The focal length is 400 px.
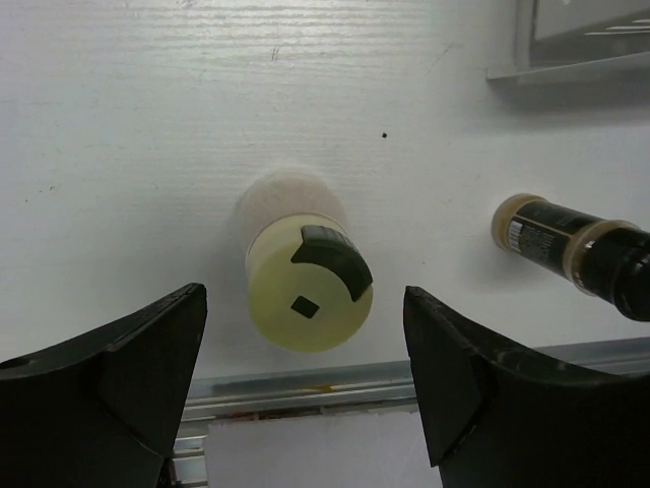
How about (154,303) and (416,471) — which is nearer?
(154,303)

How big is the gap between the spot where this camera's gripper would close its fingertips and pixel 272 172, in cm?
10.7

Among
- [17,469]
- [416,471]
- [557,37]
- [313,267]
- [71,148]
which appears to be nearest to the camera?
[17,469]

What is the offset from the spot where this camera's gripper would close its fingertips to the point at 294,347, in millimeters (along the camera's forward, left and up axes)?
(1, 3, -21)

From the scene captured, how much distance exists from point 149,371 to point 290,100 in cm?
17.0

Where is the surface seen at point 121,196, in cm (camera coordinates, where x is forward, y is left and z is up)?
(22.6, 11.2, 2.9)

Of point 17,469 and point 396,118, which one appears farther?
point 396,118

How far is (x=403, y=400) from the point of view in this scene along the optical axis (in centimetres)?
30.6

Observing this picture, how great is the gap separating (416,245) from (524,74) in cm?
12.2

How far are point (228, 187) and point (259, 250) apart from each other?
0.094 meters

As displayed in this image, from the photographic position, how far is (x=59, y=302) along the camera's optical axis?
0.240 meters

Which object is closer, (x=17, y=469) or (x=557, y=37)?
(x=17, y=469)

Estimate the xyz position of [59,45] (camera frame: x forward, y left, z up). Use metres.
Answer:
(0.199, 0.130, 0.102)

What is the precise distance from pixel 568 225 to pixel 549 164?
0.067 m

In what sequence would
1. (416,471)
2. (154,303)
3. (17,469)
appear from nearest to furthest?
(17,469) → (154,303) → (416,471)

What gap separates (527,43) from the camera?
0.226 meters

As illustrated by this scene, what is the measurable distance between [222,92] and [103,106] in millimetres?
64

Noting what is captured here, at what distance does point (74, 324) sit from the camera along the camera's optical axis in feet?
0.806

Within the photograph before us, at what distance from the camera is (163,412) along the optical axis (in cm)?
10.9

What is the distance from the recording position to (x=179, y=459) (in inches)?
11.33

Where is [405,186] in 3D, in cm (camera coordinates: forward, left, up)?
(24.9, -5.5, 3.8)

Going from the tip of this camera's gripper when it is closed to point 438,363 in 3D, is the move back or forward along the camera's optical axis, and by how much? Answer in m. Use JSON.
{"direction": "back", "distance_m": 0.045}

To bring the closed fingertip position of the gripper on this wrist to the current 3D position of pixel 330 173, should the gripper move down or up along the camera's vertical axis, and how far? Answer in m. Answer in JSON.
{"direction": "up", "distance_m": 0.062}

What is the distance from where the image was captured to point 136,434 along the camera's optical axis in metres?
0.093

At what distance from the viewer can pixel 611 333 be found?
314mm

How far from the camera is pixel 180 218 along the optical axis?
0.770ft

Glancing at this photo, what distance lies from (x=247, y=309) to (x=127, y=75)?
151mm
